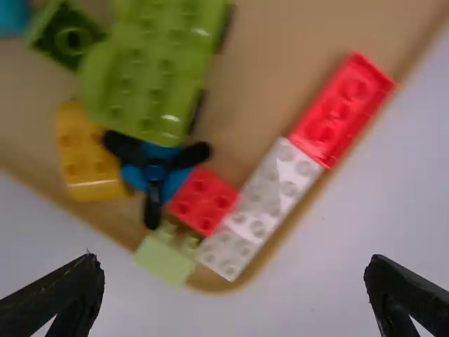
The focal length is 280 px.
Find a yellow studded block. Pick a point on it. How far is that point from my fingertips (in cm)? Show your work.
Where the fingertips would meet: at (231, 270), depth ≈ 9.5 cm
Yellow studded block: at (87, 158), depth ≈ 15.1 cm
Forward = object depth - fingertip depth = 15.1 - 9.5 = 5.6 cm
Right of the fingertips ≈ -8.0 cm
Down from the fingertips ≈ -4.2 cm
Distance = sqrt(forward^2 + right^2 + down^2) = sqrt(5.6^2 + (-8.0)^2 + (-4.2)^2) = 10.6 cm
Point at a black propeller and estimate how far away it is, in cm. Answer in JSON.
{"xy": [154, 173], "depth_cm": 14.9}
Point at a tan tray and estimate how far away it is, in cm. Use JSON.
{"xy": [413, 43], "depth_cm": 17.0}
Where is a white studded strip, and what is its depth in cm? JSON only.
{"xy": [256, 203], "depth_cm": 16.9}
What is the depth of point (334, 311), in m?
0.20
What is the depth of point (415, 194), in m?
0.19
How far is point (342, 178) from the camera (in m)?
0.18
